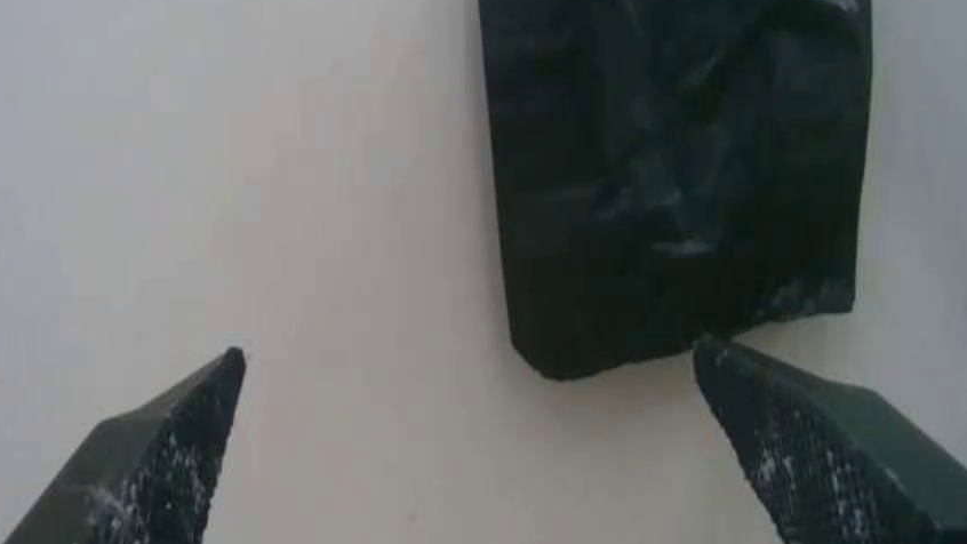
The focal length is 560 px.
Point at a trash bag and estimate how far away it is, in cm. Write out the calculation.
Location: (678, 37)
Endpoints: (492, 136), (865, 136)
Span in pixels = 865 - 492 = 373 px
True span ≈ 29.0 cm
Depth = focal length × true span / span in pixels = 560 × 29.0 / 373 = 43.5 cm
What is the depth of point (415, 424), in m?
0.50
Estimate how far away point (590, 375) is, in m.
0.48
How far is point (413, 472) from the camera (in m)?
0.51
